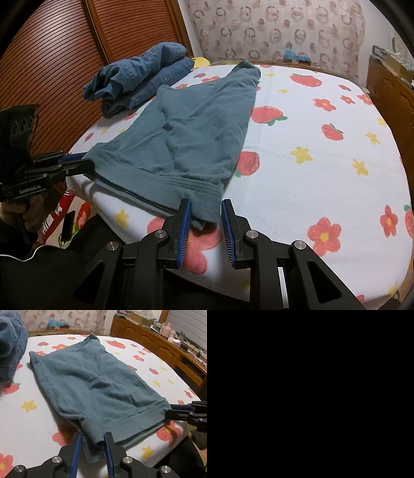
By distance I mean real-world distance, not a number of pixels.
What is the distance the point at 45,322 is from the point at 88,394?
201.8cm

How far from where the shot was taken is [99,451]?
122 mm

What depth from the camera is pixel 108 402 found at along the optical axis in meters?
0.195

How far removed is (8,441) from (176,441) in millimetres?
270

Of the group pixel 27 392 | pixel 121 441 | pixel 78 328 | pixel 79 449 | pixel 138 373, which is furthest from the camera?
pixel 78 328

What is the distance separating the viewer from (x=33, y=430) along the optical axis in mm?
136

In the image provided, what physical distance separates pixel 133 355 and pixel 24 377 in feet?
1.143

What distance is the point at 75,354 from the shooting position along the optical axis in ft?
0.944

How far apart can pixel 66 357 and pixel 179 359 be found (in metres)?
1.345

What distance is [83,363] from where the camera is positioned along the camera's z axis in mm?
261

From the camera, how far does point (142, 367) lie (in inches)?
14.09

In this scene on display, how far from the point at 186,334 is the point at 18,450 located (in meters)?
2.047

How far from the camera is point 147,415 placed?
0.191 meters

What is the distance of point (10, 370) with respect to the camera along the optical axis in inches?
6.78

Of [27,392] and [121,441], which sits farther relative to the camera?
[27,392]

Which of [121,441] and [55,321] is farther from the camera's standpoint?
[55,321]

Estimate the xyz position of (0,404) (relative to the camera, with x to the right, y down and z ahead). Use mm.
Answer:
(-156, 12, 145)

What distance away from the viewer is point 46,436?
5.34 inches

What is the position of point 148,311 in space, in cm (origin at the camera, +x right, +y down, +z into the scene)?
(78.2, -139.9, 171.9)

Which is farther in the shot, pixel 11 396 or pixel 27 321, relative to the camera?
pixel 27 321

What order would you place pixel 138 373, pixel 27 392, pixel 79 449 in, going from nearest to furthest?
pixel 79 449 → pixel 27 392 → pixel 138 373

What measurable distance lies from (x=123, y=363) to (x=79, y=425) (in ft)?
0.662

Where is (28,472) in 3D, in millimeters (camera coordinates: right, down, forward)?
(-48, 50, 59)
